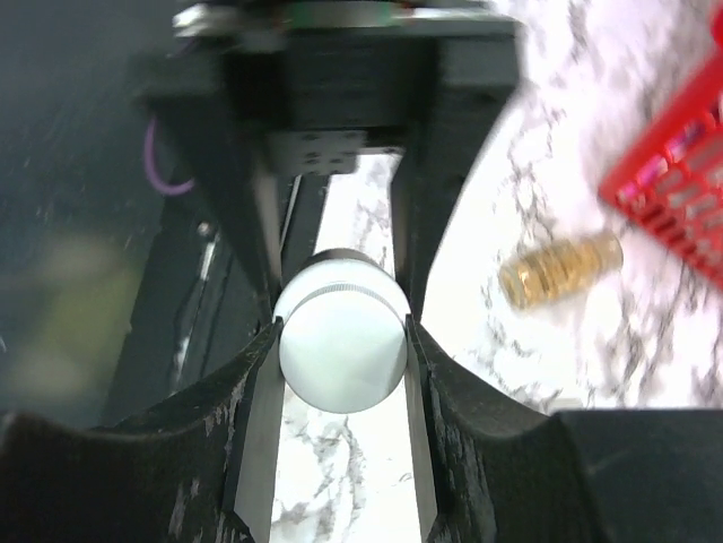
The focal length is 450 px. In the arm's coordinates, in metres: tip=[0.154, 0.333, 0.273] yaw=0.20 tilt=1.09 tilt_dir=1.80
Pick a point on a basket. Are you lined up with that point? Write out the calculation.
Basket: pixel (667, 183)
Spot straight below the gripper: (346, 332)
Error right in the picture ≈ 0.228 m
Error up in the picture ≈ 0.125 m
Picture right, in the arm's axes = (cos(yaw), sin(yaw)) = (cos(0.20), sin(0.20)) = (0.980, 0.199)
Picture up, in the arm's axes = (-sin(yaw), cos(yaw)) = (-0.199, 0.980)
Move = error right × picture right + error up × picture up = 0.228 × (0.980, 0.199) + 0.125 × (-0.199, 0.980) = (0.199, 0.168) m
Target = tip + move = (0.154, 0.333) + (0.199, 0.168) = (0.353, 0.501) m
Length of the move = √(0.199² + 0.168²) = 0.260 m
Lined up (within 0.02 m)? 0.260 ≥ 0.02, so no
